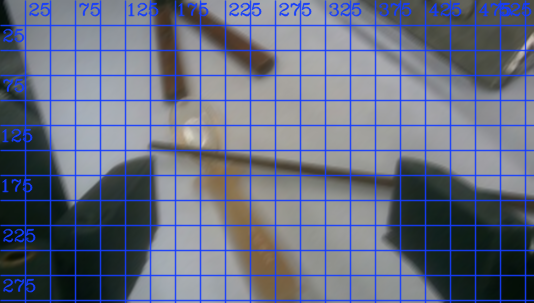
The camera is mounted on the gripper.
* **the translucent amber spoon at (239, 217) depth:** 17.9 cm
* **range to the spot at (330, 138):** 20.7 cm
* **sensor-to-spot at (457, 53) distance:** 21.8 cm
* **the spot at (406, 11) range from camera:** 23.4 cm
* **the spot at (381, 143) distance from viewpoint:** 20.3 cm
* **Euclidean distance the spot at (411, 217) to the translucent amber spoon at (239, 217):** 10.4 cm
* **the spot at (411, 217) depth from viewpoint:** 9.0 cm
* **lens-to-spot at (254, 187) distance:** 19.3 cm
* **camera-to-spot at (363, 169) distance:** 19.5 cm
